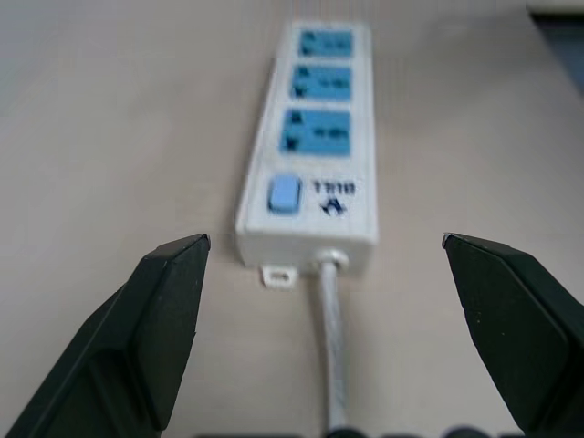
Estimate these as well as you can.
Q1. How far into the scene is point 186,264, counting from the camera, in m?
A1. around 0.085 m

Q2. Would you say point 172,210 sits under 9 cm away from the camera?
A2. no

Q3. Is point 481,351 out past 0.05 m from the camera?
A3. yes

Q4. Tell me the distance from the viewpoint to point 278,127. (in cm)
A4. around 18.1 cm

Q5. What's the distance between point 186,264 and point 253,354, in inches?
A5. around 3.1 in

